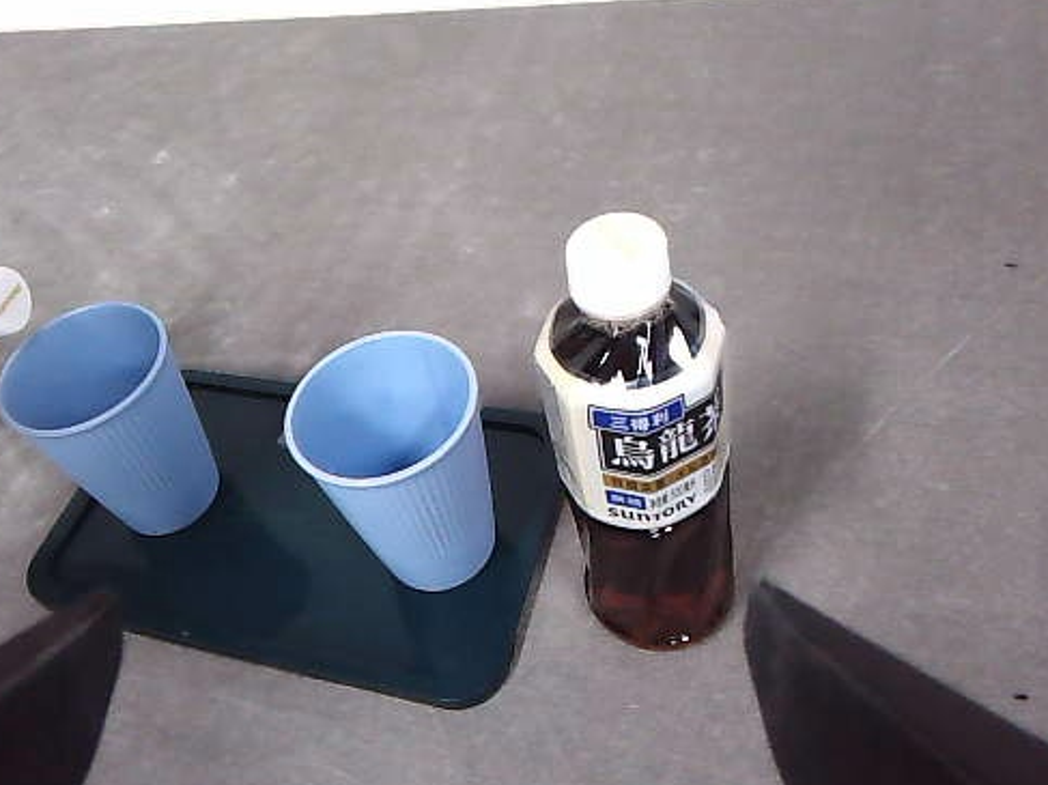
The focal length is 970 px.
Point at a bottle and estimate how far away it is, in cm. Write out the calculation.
Location: (627, 353)
Edges: (552, 435), (724, 429)
Size in the image = sqrt((724 - 552)**2 + (435 - 429)**2) = 172 px
Physical size ~ 5.7 cm
Depth = focal length * physical size / size in the image = 970 * 5.7 / 172 = 32.1 cm
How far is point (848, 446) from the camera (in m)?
0.464
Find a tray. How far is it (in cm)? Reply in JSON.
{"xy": [270, 581], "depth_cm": 48.1}
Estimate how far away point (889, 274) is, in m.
0.525
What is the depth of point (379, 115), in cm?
72.8
